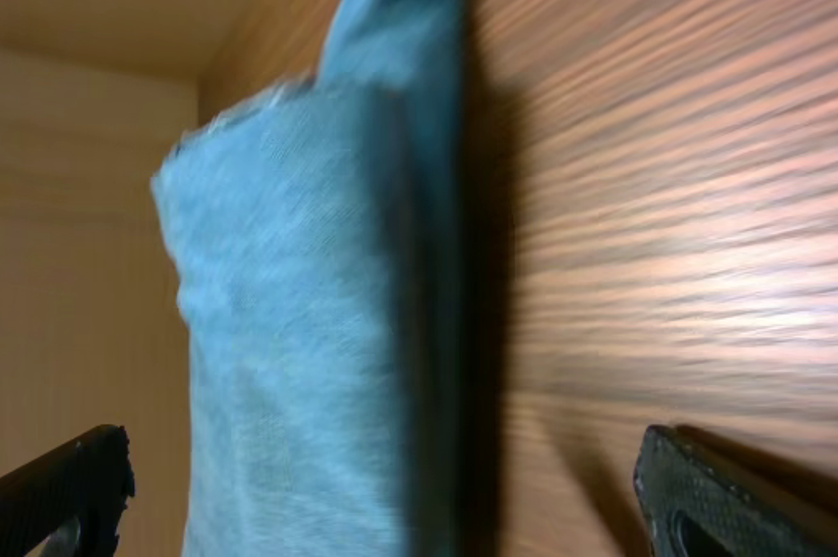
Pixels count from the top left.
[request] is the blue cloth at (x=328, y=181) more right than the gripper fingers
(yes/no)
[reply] no
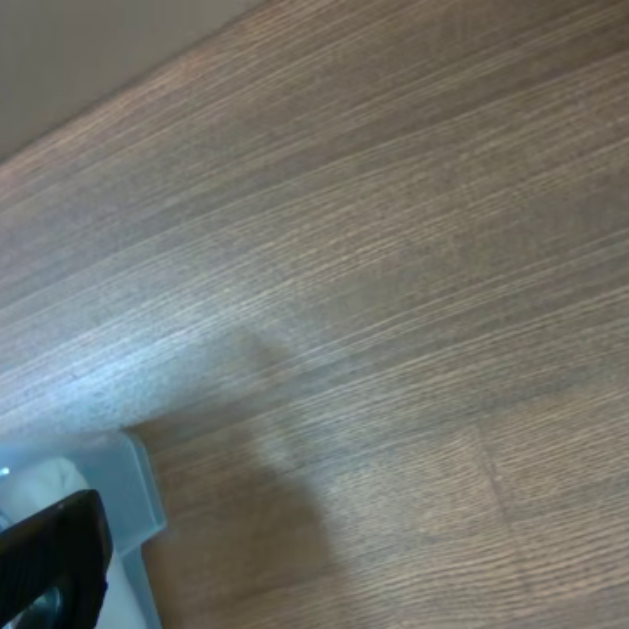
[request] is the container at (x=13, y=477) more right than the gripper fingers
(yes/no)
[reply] no
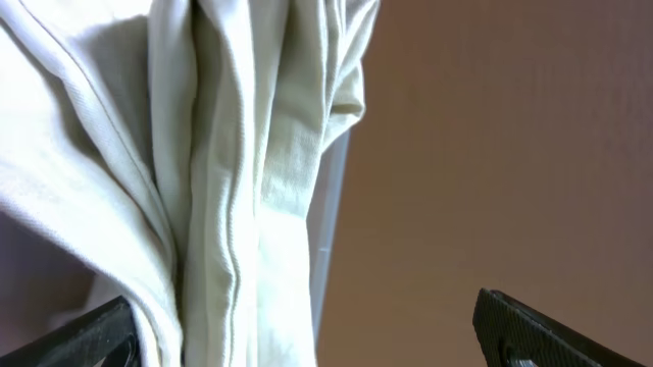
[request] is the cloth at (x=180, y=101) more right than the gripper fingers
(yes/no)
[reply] no
